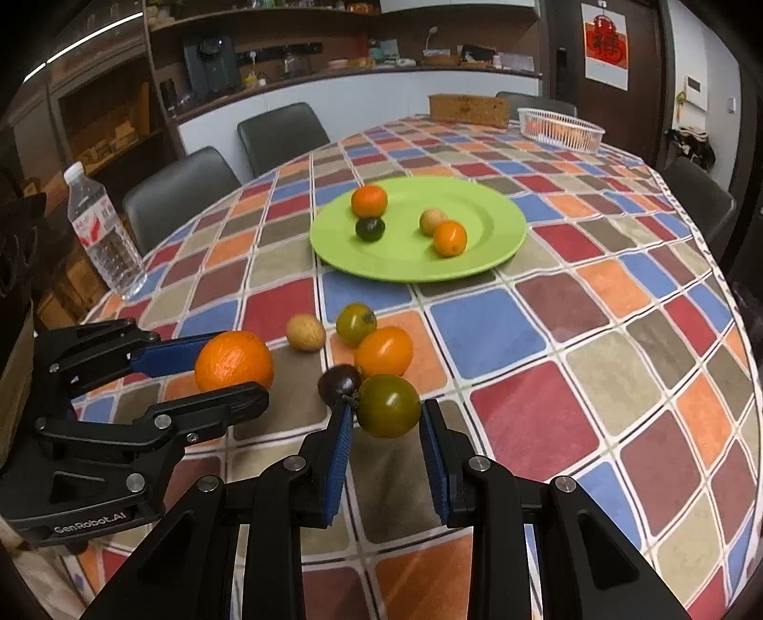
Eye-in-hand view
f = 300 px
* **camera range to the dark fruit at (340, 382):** 0.160 metres
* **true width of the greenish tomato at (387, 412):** 0.025 metres
